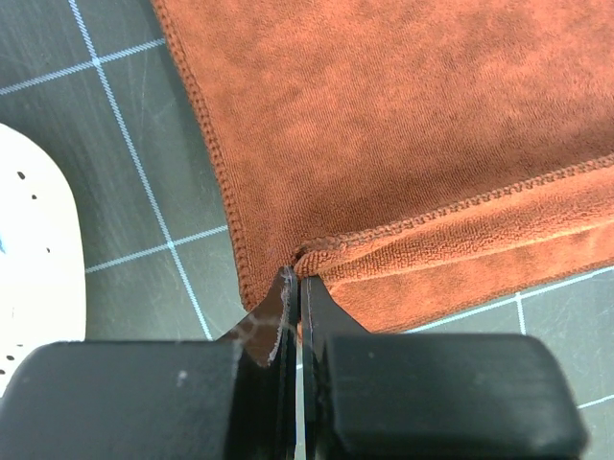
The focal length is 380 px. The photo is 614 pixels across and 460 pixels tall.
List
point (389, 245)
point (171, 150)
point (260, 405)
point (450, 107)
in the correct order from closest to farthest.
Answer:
1. point (260, 405)
2. point (389, 245)
3. point (450, 107)
4. point (171, 150)

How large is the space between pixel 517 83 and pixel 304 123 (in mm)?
113

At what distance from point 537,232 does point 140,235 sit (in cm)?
20.9

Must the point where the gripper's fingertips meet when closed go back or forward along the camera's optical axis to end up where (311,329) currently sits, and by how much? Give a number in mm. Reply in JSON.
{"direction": "back", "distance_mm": 63}

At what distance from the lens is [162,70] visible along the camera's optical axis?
0.674 ft

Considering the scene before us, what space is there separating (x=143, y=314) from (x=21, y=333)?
67 mm

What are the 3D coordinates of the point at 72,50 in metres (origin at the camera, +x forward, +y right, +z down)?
(0.200, -0.126, -0.098)

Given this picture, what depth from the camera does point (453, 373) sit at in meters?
0.032

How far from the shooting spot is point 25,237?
0.207m

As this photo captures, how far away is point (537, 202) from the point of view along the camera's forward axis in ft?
0.511

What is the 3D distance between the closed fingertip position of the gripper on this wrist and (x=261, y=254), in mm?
27

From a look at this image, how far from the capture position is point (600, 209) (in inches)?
6.16

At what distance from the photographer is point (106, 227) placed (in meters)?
0.224

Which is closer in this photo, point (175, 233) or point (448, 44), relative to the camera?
point (448, 44)

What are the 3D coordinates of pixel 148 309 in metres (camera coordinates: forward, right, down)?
(0.239, -0.102, 0.049)

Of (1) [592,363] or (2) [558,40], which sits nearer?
(2) [558,40]

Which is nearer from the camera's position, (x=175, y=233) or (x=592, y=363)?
(x=175, y=233)

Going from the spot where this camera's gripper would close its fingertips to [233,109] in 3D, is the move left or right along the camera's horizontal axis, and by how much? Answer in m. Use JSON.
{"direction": "left", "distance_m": 0.034}

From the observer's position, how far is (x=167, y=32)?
0.626 ft

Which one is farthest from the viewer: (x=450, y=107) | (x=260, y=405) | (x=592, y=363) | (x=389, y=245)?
(x=592, y=363)

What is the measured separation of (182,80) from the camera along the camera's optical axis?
191 millimetres

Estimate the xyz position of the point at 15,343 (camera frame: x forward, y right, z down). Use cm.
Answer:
(22.1, -17.3, 6.6)

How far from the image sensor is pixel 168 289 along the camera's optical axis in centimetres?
23.7

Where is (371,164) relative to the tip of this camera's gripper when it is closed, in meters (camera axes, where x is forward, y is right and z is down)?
(0.038, 0.035, -0.052)

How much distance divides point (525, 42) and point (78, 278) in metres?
0.281

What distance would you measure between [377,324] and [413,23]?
16.1cm
